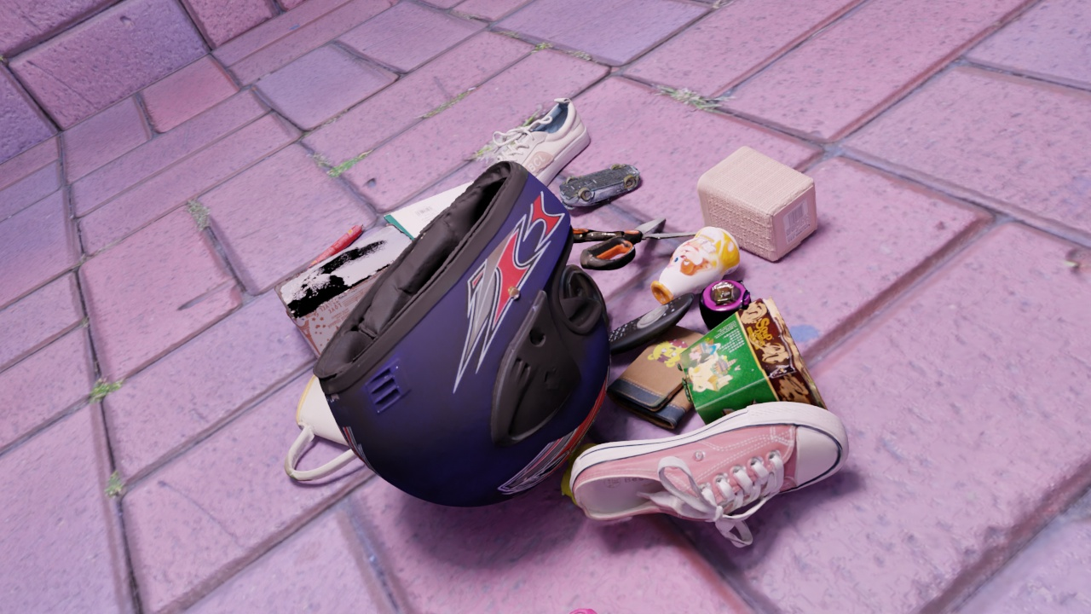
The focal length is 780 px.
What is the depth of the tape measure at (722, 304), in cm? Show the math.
Edge pixels: (700, 313), (744, 285)
Physical span ≈ 5.7 cm
Span in the image = √((744 - 700)² + (313 - 285)²) = 52 px
Depth = focal length × physical span / span in the image = 780 × 5.7 / 52 = 85.5 cm
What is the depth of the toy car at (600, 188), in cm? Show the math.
Edge pixels: (560, 197), (640, 174)
Physical span ≈ 11.9 cm
Span in the image = √((640 - 560)² + (197 - 174)²) = 83 px
Depth = focal length × physical span / span in the image = 780 × 11.9 / 83 = 111.8 cm
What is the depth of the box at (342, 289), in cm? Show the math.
Edge pixels: (394, 226), (304, 338)
Physical span ≈ 19.0 cm
Span in the image = √((394 - 304)² + (338 - 226)²) = 144 px
Depth = focal length × physical span / span in the image = 780 × 19.0 / 144 = 102.9 cm
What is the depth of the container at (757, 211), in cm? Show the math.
Edge pixels: (703, 173), (815, 230)
Physical span ≈ 15.0 cm
Span in the image = √((815 - 703)² + (230 - 173)²) = 126 px
Depth = focal length × physical span / span in the image = 780 × 15.0 / 126 = 92.9 cm
